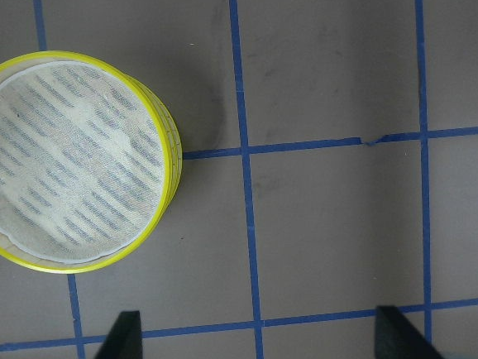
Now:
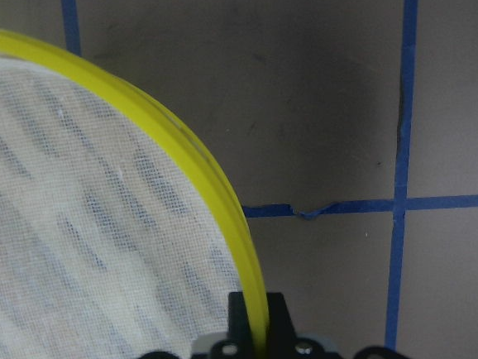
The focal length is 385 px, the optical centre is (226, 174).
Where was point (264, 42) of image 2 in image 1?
[341, 44]
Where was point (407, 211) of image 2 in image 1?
[428, 139]
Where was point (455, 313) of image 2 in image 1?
[464, 204]
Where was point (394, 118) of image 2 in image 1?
[416, 83]
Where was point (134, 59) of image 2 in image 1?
[270, 56]
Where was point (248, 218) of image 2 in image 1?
[335, 147]
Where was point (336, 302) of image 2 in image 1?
[390, 199]
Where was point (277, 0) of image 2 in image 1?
[347, 21]
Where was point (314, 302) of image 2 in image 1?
[377, 200]
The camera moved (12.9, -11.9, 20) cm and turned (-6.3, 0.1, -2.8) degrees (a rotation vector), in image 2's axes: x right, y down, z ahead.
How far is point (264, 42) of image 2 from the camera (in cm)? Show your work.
Match in image 1: (341, 44)
Lens distortion: small
With the camera's turn undone = (341, 44) rotated by (6.3, -0.1, 2.8) degrees = (353, 1)
Parallax in x = 353 - 264 = 89 px
Pixels from centre = 353 - 226 = 127 px
Depth = (focal length · move right - pixels from centre · move ahead) / parallax = (385 · 12.9 - 127 · 20) / 89 = (4966.5 - 2540) / 89 = 2426.5 / 89 = 27.3 cm
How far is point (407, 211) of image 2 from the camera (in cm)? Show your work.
Match in image 1: (428, 139)
Lens distortion: small
With the camera's turn undone = (428, 139) rotated by (6.3, -0.1, 2.8) degrees = (433, 106)
Parallax in y = 106 - 211 = -105 px
Pixels from centre = 106 - 174 = -68 px
Depth = (focal length · move down - pixels from centre · move ahead) / parallax = (385 · (-11.9) - (-68) · 20) / (-105) = (-4581.5 - (-1360)) / (-105) = -3221.5 / (-105) = 30.7 cm
